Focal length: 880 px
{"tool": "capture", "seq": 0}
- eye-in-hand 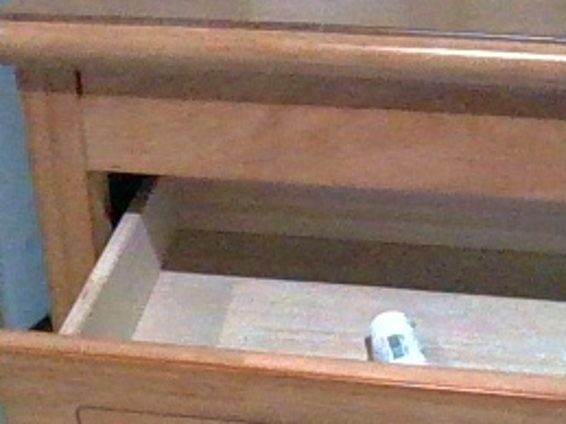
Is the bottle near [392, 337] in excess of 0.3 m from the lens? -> yes
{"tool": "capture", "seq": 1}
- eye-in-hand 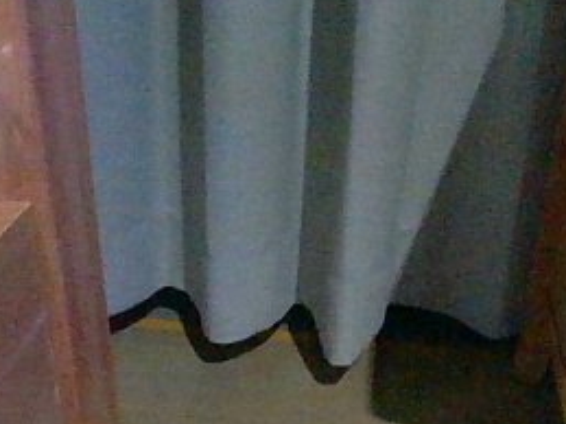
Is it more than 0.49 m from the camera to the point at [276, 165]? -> yes
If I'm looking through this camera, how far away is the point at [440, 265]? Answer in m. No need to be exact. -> 0.94 m
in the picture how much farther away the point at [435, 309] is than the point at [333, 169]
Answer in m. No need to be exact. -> 0.13 m
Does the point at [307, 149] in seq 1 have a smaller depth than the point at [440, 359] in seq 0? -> no
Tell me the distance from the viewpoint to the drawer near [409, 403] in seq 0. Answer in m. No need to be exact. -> 0.37 m
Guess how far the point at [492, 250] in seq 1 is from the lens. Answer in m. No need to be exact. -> 0.90 m
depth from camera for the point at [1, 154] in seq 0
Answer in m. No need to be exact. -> 0.93 m
